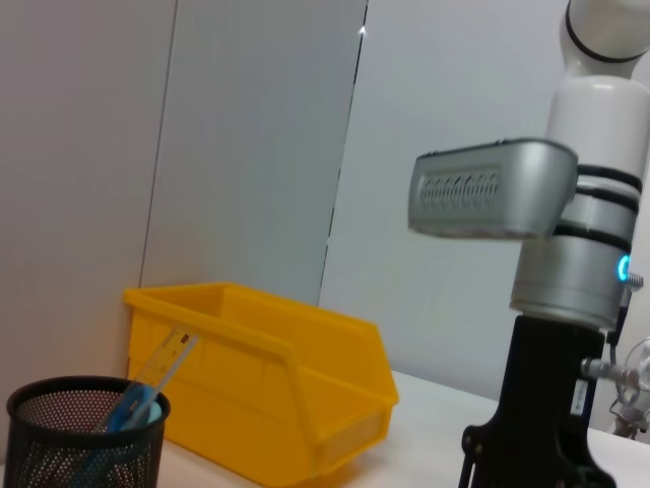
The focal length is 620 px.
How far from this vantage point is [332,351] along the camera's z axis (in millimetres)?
574

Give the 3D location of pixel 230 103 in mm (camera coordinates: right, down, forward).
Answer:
(-89, -145, 626)

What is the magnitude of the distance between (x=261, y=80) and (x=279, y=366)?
344 mm

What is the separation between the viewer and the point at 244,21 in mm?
624

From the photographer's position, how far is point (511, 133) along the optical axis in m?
0.809

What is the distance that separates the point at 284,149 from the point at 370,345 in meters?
0.291

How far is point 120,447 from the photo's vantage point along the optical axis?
30.7 centimetres

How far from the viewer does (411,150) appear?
33.80 inches

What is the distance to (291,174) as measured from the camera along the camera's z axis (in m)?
0.770

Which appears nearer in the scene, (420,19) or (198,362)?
(198,362)

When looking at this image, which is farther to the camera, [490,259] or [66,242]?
[490,259]

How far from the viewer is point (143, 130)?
0.525 m

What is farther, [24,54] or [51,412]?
[24,54]

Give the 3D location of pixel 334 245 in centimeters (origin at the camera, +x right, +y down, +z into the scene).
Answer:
(2.4, -0.2, 90.7)

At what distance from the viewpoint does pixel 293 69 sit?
0.725 metres

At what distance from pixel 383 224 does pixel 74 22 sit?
0.524 meters

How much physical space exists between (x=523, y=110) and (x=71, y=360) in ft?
2.009

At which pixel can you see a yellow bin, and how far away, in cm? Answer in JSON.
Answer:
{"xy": [265, 377], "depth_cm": 46.4}

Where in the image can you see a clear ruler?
[164, 364]
